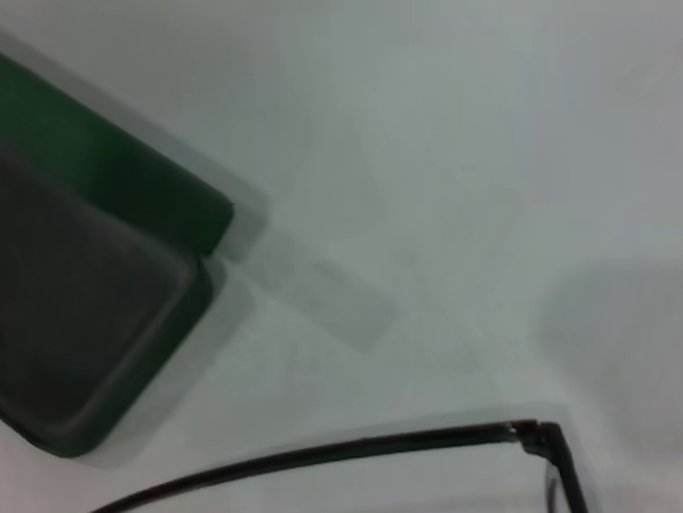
The distance between the lens and point x=596, y=70 is 11.5 inches.
Point x=2, y=445 lies at a distance from point x=596, y=70 of about 8.5 inches.
The camera depth at point x=294, y=52 is 12.0 inches.
